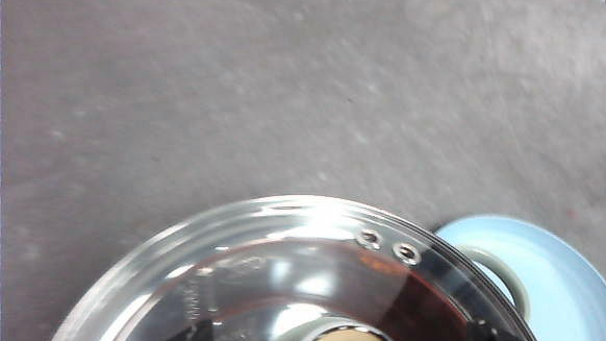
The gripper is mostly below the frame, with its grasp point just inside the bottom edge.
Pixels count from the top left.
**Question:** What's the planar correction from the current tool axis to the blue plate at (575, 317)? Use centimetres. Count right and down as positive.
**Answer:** (21.9, 15.4)

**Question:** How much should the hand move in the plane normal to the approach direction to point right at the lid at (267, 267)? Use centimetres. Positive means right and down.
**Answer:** (-4.3, 4.2)

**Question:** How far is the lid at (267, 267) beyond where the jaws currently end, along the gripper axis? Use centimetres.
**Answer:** 13.8

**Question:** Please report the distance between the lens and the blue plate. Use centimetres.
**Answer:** 44.5

